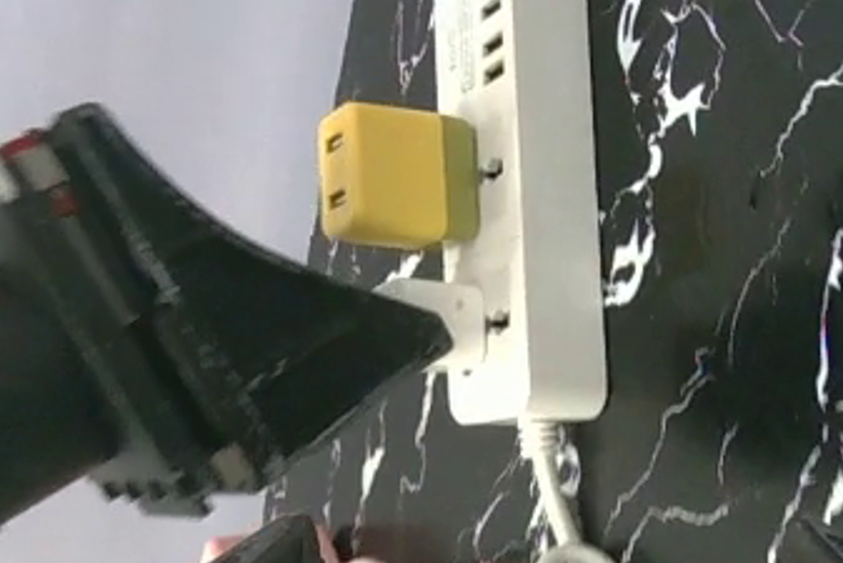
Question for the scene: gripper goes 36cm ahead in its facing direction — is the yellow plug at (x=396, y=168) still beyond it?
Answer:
no
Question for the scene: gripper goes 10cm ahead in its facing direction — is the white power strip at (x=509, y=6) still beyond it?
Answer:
yes
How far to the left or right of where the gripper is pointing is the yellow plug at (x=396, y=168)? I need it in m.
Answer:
The lateral move that lines the hand up with the yellow plug at (x=396, y=168) is 0.049m to the left.
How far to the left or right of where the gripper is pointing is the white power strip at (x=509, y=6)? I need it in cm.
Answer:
The side-to-side move that centers the gripper on the white power strip at (x=509, y=6) is 1.4cm to the left.
